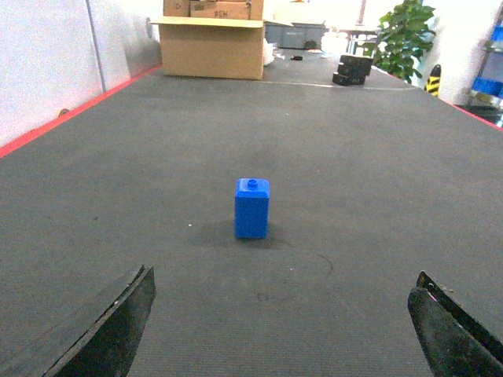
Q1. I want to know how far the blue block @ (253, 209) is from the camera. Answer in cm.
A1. Approximately 42.4 centimetres.

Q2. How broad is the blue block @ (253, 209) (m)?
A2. Looks like 0.045 metres.

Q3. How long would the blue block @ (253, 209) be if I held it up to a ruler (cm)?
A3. 8.4 centimetres or so.

